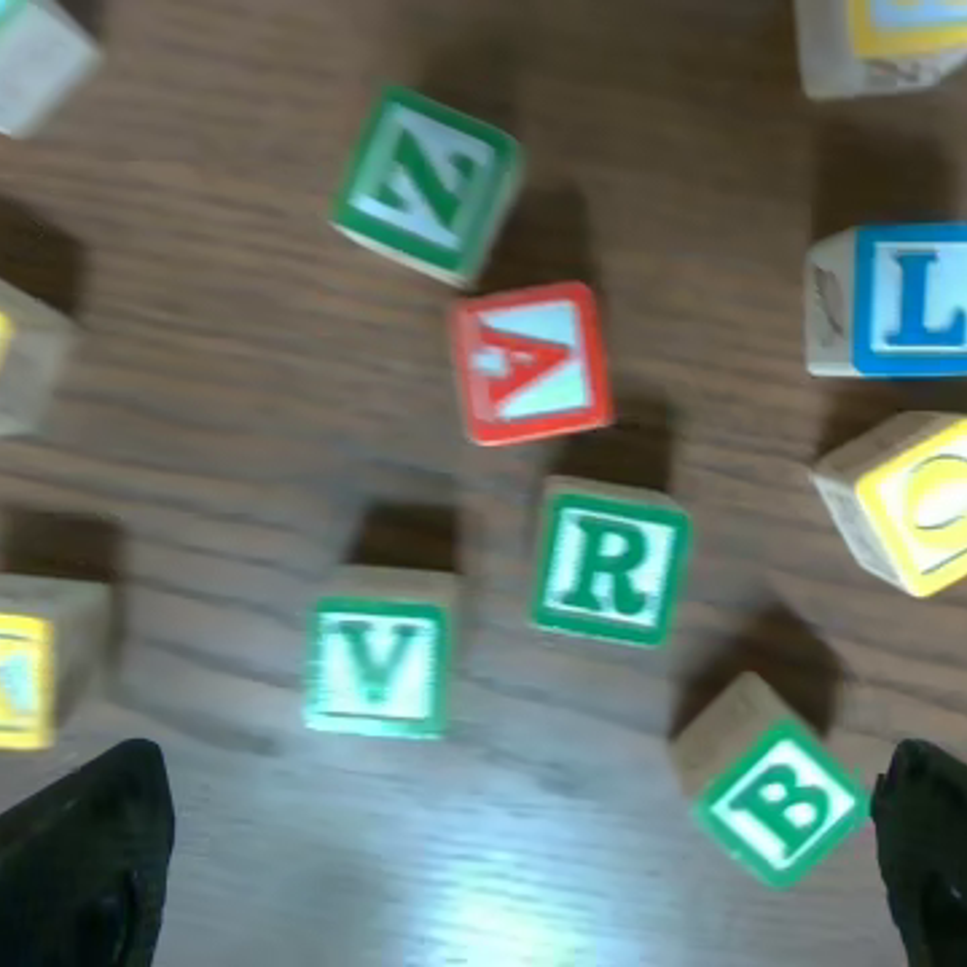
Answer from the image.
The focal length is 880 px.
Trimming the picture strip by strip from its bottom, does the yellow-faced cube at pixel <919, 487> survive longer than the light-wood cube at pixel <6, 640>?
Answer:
yes
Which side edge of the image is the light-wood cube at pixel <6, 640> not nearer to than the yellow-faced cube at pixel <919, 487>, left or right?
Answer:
right
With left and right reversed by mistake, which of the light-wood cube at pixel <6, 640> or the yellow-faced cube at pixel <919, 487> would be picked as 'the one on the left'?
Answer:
the yellow-faced cube
